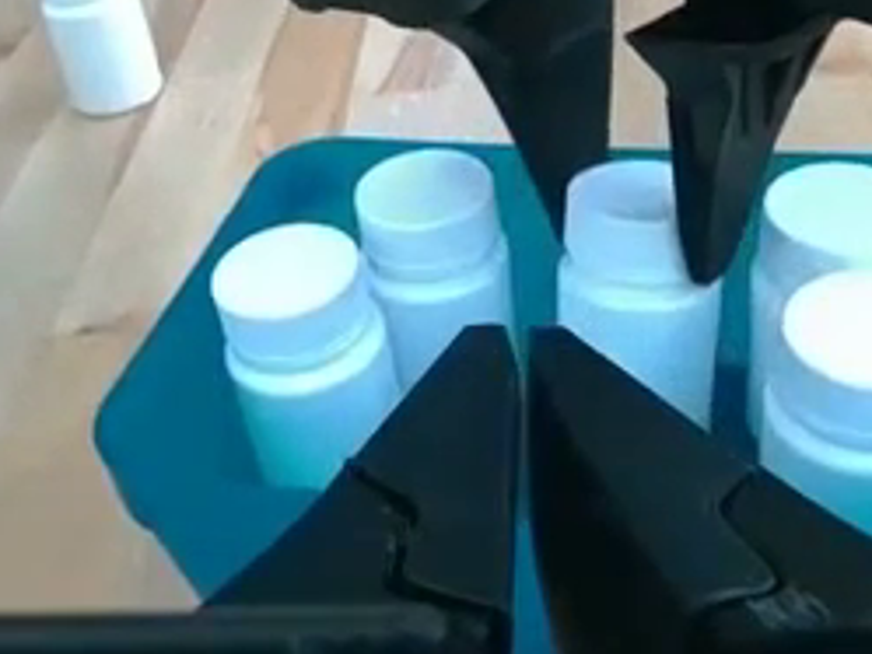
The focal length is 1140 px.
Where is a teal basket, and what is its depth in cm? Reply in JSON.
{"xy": [215, 515], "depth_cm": 23.8}
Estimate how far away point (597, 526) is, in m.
0.08
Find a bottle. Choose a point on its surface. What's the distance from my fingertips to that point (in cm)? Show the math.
Where the fingertips would meet: pixel (542, 384), depth ≈ 10.9 cm
Bottle: pixel (302, 323), depth ≈ 26.0 cm
Forward = object depth - fingertip depth = 26.0 - 10.9 = 15.1 cm
Right of the fingertips ≈ -4.0 cm
Down from the fingertips ≈ 1.2 cm
Distance = √(forward² + right² + down²) = √(15.1² + (-4.0)² + 1.2²) = 15.7 cm
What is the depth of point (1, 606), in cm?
28.4
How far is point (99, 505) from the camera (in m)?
0.31
